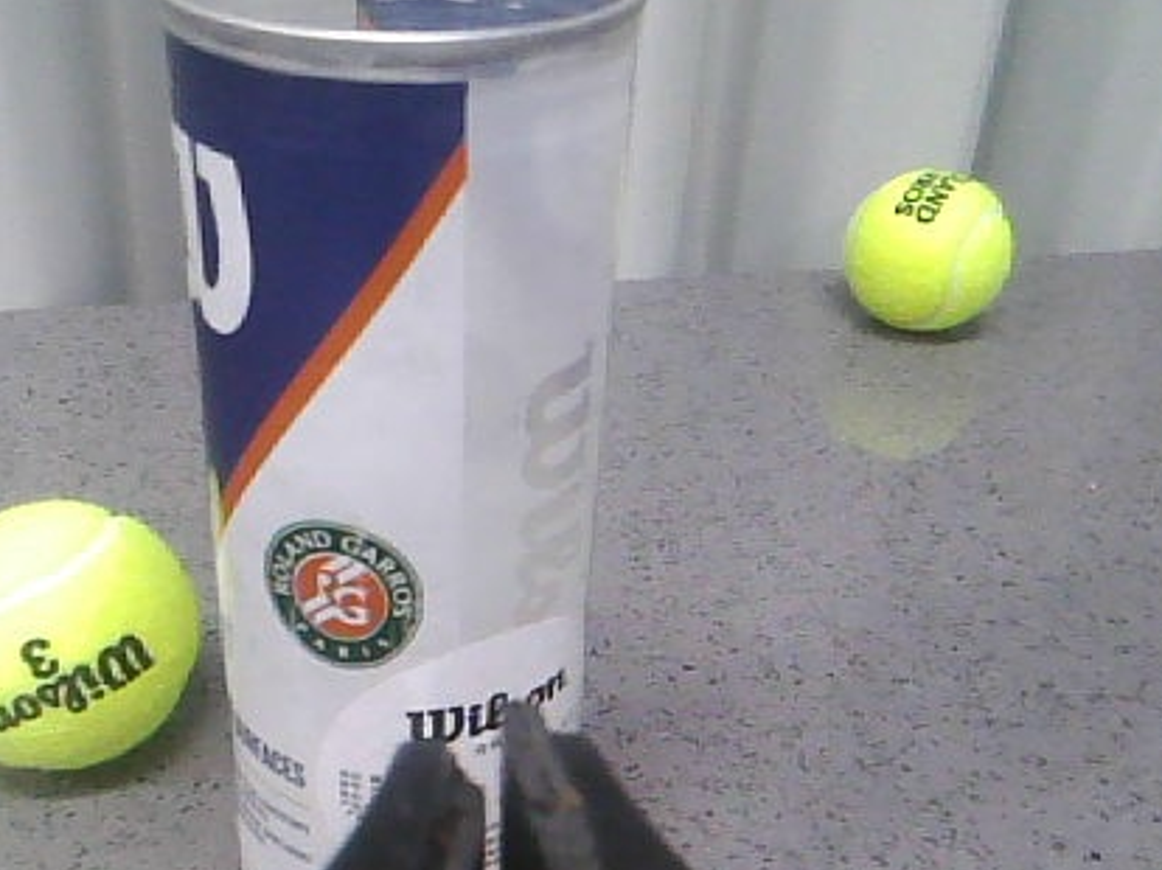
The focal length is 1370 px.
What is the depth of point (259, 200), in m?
0.198
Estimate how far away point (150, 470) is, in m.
0.484
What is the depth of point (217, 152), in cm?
19.8
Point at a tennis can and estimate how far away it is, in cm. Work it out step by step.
Position in the image: (397, 425)
Edges: (206, 434), (605, 393)
Apparent size = √((605 − 206)² + (434 − 393)²) = 401 px
Physical size ≈ 6.8 cm
Distance = focal length × physical size ÷ apparent size = 1370 × 6.8 ÷ 401 = 23.2 cm
